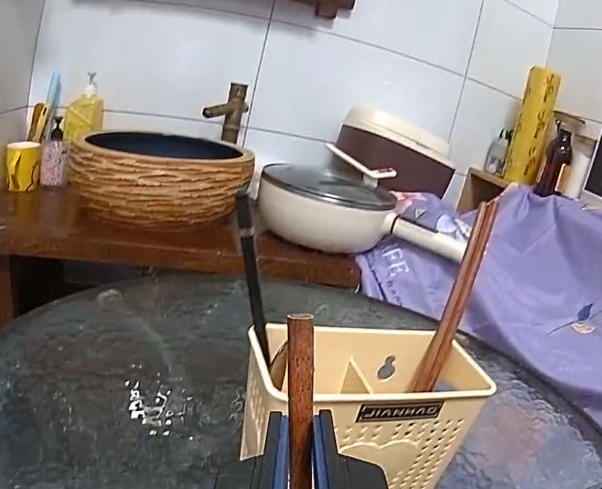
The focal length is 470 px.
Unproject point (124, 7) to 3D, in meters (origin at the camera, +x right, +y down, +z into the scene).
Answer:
(-0.443, -0.617, 1.017)

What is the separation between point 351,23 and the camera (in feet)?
3.821

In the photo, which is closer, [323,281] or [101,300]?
[101,300]

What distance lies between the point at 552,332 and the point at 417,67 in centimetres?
83.0

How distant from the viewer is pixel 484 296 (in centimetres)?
83.8

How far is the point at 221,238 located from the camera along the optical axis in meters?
0.880

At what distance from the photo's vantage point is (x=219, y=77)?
1.141 m

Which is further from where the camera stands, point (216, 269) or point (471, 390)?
point (216, 269)

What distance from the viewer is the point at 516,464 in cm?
41.4

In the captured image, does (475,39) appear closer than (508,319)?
No

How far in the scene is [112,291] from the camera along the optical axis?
1.987 feet

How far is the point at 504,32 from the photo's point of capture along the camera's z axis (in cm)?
125.4

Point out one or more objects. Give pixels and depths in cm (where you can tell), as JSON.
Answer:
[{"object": "caddy", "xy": [378, 432], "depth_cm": 23.8}, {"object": "glass table", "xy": [38, 437]}, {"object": "brown chopstick", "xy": [301, 400], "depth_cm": 10.8}]

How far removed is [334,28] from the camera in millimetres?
1160

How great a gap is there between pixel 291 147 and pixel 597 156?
0.820 meters

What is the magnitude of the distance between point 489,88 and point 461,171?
28.4 cm

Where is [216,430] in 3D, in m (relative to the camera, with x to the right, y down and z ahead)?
(-0.078, 0.168, 0.395)

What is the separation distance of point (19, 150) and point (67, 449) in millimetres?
827
